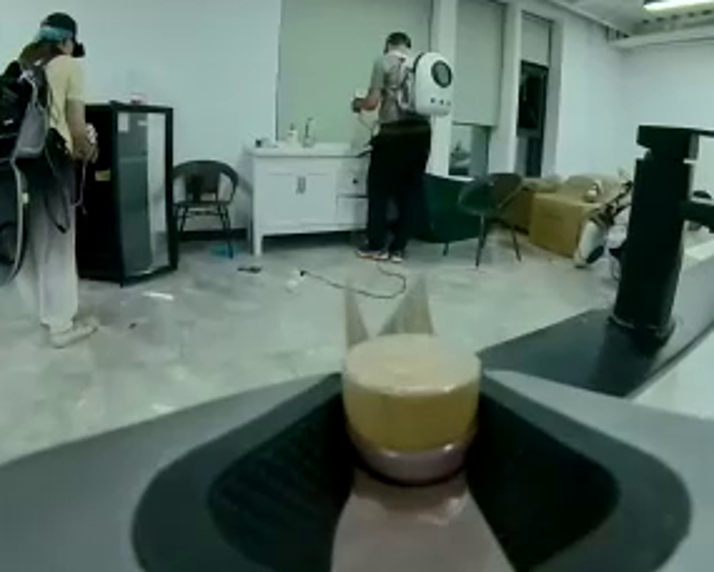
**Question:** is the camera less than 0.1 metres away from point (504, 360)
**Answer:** nope

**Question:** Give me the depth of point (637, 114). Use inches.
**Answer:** 145.1 inches

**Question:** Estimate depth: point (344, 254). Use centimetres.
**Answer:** 278.2 centimetres

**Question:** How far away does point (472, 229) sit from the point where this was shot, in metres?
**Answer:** 3.089 metres

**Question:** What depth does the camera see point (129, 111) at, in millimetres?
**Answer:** 1798 millimetres

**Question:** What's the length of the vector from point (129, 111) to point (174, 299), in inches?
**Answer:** 41.5 inches

